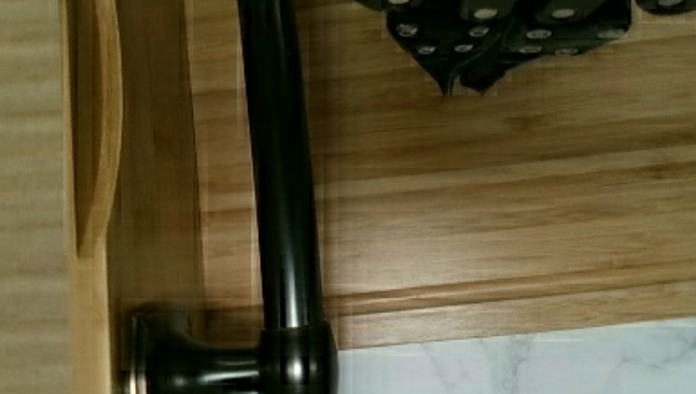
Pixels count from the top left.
> Judge whether the point at (335, 206) lies more than 20 cm away from the camera.
Yes
> which is nearer, the point at (244, 215) or the point at (134, 37)
The point at (134, 37)
> I want to know how far the point at (295, 375) is from the point at (134, 37). I need it in centimeters. Round it.
14 cm
> depth of the point at (266, 244)
I need it in centimeters. Round it.
20 cm
> Assess if the point at (295, 375) is at a larger distance from the camera than the point at (380, 192).
No
> I want to know how far the point at (102, 264) is from the camera. I need it in centimeters. Round it.
17 cm
